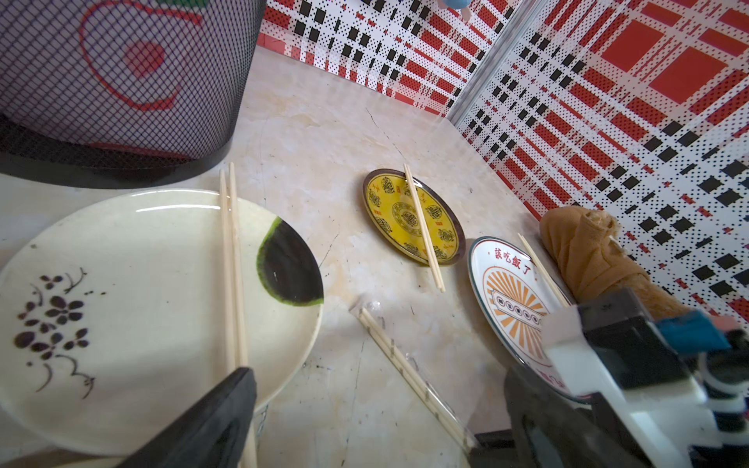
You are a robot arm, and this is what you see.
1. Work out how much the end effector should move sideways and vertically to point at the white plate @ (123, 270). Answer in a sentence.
The lateral and vertical move bringing the gripper in line with the white plate @ (123, 270) is 5.8 inches to the left and 0.0 inches up.
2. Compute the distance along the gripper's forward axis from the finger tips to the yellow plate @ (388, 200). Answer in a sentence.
The fingertips would draw level with the yellow plate @ (388, 200) after a forward move of 10.3 inches.
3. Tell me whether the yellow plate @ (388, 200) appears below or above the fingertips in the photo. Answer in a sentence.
In the photo, the yellow plate @ (388, 200) is above the fingertips.
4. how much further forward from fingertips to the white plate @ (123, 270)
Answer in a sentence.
For the fingertips to be even with the white plate @ (123, 270), the arm must advance 2.5 inches.
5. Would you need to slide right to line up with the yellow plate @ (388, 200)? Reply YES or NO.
YES
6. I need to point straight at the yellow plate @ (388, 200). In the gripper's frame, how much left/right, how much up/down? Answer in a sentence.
To line the gripper up with the yellow plate @ (388, 200) in its own frame, it should move 0.5 inches to the right and 1.3 inches down.
